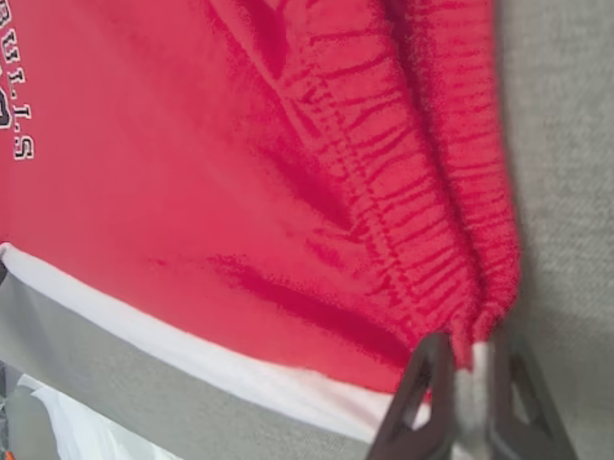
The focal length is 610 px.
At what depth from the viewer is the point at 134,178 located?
192 mm

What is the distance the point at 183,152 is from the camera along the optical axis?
16.6 centimetres

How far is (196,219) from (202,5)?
0.052m

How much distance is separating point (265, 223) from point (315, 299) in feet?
0.067

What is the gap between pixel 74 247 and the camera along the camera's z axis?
0.239 m

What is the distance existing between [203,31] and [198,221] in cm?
4.7

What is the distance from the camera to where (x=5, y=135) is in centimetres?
27.4

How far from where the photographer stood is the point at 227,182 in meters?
0.150

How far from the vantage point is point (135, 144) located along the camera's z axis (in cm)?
18.8

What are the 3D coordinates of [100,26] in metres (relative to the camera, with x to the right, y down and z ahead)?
(-0.055, -0.056, 0.188)

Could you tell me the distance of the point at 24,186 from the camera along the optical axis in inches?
10.59

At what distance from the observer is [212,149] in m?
0.152

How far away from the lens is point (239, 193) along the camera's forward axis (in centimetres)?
14.7

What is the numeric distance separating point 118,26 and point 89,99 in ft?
0.112

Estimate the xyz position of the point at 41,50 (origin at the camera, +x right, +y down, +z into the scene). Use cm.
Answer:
(-8.5, -5.9, 22.8)

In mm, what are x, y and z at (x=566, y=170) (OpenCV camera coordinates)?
(39, -9, 89)
